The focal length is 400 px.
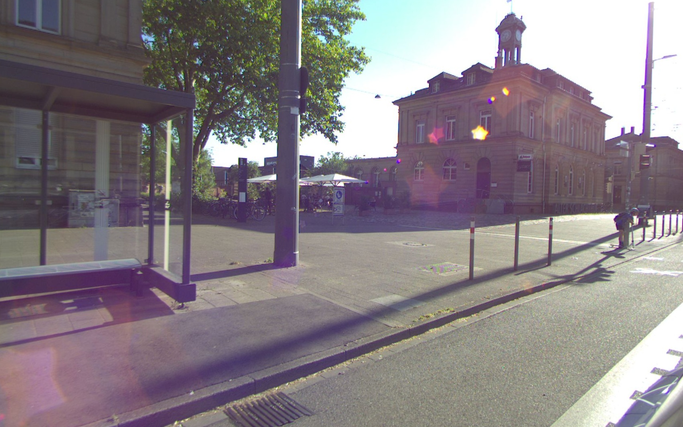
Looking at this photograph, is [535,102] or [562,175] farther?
[562,175]

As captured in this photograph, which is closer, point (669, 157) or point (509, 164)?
point (509, 164)

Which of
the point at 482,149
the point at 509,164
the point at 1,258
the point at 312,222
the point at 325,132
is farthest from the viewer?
the point at 482,149

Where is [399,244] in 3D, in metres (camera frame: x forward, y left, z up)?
(11.66, -1.67, -0.85)

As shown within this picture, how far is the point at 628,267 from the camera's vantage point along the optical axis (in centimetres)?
936

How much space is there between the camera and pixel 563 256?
10769 millimetres

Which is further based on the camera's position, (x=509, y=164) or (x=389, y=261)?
(x=509, y=164)

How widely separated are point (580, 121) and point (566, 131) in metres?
3.41

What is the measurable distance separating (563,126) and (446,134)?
10.2 meters

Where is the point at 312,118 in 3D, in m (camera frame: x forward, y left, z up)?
(22.22, 1.62, 5.14)

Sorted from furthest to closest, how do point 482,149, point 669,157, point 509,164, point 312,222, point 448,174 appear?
point 669,157 → point 448,174 → point 482,149 → point 509,164 → point 312,222

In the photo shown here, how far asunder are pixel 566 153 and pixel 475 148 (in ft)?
29.5

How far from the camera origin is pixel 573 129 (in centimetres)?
3698

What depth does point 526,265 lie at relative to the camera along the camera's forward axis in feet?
29.0

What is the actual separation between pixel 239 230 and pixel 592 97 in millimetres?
43196

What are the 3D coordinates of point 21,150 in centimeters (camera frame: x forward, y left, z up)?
(1113, 919, 175)

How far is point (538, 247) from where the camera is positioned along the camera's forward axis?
1246 centimetres

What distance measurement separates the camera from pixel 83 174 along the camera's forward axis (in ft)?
39.1

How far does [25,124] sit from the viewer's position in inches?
439

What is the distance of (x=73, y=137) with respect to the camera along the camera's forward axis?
38.3 ft

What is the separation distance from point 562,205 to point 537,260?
2882cm

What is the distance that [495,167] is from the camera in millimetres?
32354

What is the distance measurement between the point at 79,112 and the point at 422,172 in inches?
1378
